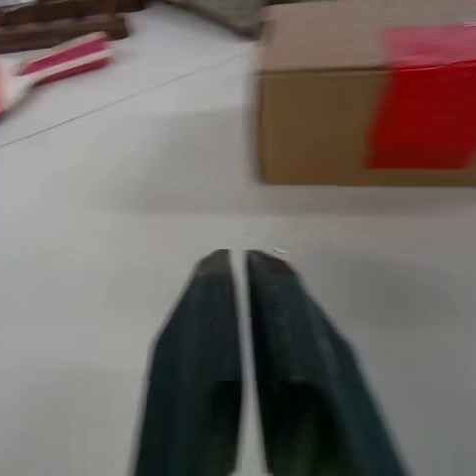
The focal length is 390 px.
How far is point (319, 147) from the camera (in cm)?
18.4
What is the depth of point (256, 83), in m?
0.171
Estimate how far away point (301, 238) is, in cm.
17.4
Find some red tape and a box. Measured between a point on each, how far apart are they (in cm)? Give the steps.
Red tape: at (455, 79), depth ~ 15.4 cm
Box: at (325, 63), depth ~ 16.3 cm
Difference in the image plane ~ 5.0 cm
Depth difference = 16.3 - 15.4 = 0.9 cm
Total distance = sqrt(difference in the image plane**2 + depth difference**2) = sqrt(5.0**2 + 0.9**2) = 5.1 cm
